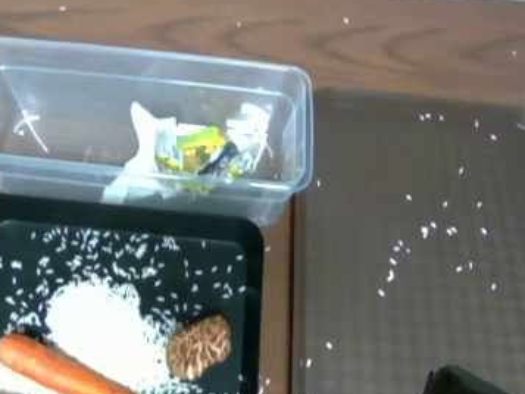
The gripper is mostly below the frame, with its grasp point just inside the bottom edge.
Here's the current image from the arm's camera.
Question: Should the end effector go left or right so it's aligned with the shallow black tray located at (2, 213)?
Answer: left

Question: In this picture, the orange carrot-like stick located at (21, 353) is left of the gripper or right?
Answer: left

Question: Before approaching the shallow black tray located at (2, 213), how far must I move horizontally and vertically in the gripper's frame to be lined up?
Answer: 19.4 cm to the left, 12.2 cm down

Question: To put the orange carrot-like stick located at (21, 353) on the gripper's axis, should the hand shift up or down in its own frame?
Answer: down

